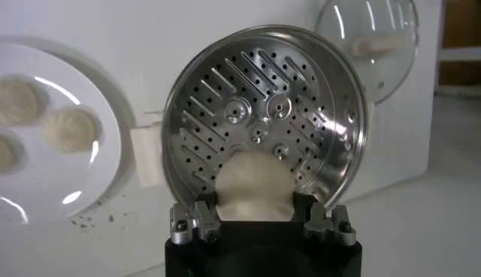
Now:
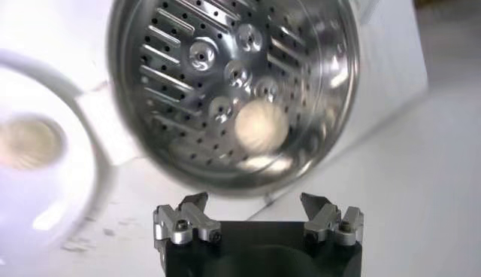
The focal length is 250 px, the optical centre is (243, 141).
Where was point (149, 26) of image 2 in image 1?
[201, 80]
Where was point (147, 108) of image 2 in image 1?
[179, 142]
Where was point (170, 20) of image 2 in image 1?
[218, 79]
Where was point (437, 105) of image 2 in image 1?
[429, 193]
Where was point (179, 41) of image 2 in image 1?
[221, 96]
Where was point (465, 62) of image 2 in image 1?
[468, 159]
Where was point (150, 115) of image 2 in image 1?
[180, 148]
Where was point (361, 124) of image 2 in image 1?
[356, 187]
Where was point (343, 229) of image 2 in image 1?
on the gripper
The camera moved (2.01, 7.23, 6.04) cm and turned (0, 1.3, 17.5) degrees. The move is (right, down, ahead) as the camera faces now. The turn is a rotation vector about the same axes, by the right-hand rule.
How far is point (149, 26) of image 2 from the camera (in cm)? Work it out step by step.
Same point in image 1: (201, 80)
Lens distortion: small
With the camera's turn undone = (201, 80) rotated by (0, -1.3, -17.5) degrees = (179, 96)
Disparity in y = 96 − 26 = 70 px
Pixels from centre = 96 − 141 = -45 px
Depth = (focal length × move down − pixels from centre × move ahead) ÷ disparity = (250 × 7.23 − (-45) × 6.04) ÷ 70 = (1807.5 − (-271.8)) ÷ 70 = 2079.3 ÷ 70 = 29.7 cm
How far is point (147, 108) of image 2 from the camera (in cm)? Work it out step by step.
Same point in image 1: (179, 142)
Lens distortion: small
With the camera's turn undone = (179, 142) rotated by (0, -1.3, -17.5) degrees = (176, 162)
Disparity in y = 162 − 108 = 54 px
Pixels from centre = 162 − 141 = 21 px
Depth = (focal length × move down − pixels from centre × move ahead) ÷ disparity = (250 × 7.23 − 21 × 6.04) ÷ 54 = (1807.5 − 126.84) ÷ 54 = 1680.66 ÷ 54 = 31.1 cm
